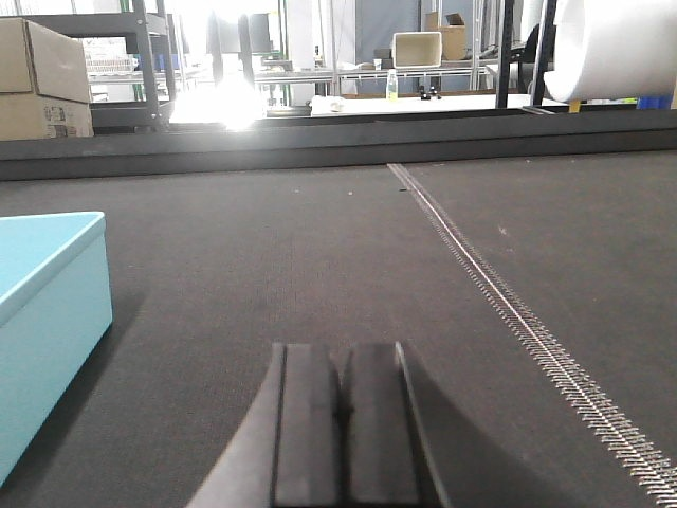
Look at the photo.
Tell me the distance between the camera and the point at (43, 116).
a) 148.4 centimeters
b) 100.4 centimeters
b
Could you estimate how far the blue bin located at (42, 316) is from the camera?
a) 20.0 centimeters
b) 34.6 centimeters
b
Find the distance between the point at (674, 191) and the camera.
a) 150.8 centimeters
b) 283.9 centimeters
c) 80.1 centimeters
c
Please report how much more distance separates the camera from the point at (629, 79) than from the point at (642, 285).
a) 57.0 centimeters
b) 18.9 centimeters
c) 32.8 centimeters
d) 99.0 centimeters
d
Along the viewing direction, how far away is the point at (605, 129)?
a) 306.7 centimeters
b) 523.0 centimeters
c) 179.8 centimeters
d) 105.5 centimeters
d
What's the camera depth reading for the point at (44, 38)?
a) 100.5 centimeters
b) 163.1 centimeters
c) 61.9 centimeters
a
